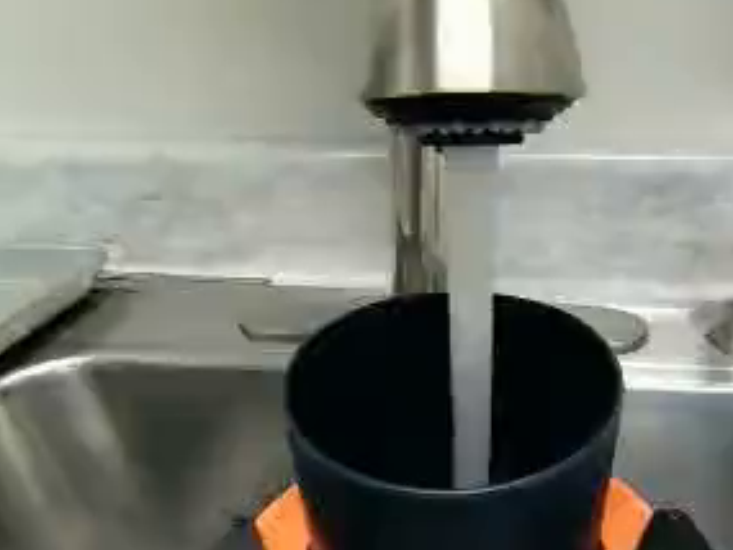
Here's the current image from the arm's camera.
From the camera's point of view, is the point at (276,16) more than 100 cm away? Nope.
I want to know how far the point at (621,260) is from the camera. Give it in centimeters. 43.1
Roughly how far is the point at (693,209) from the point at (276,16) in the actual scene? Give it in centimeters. 31.1
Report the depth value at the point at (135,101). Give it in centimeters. 51.1
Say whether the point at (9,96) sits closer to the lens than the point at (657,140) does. Nope.
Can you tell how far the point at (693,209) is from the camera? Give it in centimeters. 40.8
